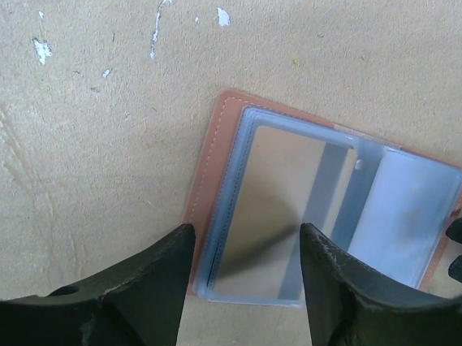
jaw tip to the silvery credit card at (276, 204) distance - 2.2cm
